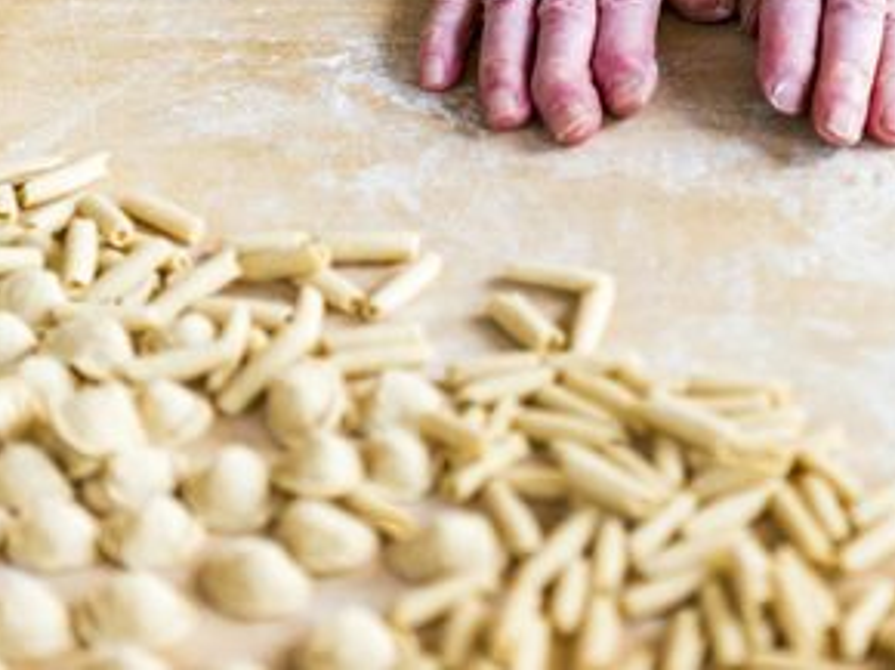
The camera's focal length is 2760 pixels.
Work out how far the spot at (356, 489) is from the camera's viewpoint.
approximately 91 centimeters
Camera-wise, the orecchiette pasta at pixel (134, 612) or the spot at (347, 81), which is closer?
the orecchiette pasta at pixel (134, 612)
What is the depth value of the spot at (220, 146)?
approximately 108 centimeters
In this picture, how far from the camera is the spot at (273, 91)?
approximately 111 centimeters
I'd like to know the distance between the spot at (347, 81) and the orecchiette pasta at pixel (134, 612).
approximately 31 centimeters
